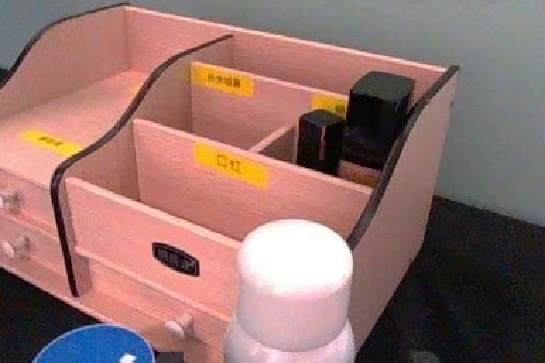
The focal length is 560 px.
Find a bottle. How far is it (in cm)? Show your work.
Pixel: (288, 342)
Edge pixels: (225, 354), (353, 354)
Size in pixels = 353 − 225 = 128 px
Real size ≈ 4.1 cm
Depth = focal length × real size ÷ size in pixels = 560 × 4.1 ÷ 128 = 17.9 cm
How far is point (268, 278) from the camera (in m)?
0.159
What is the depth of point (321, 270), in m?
0.160
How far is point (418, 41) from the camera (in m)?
0.441
